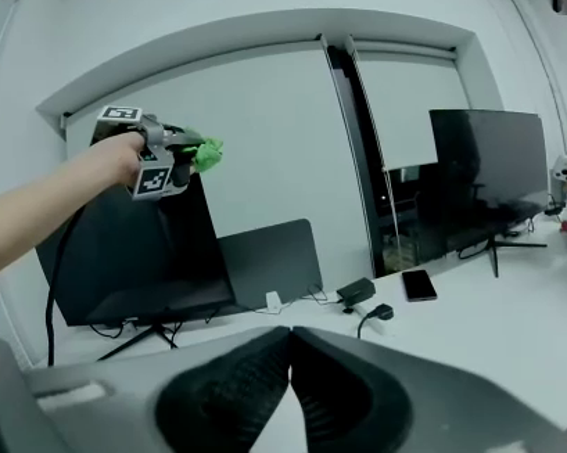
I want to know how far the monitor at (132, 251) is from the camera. 45.0 cm from the camera.
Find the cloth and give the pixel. (210, 155)
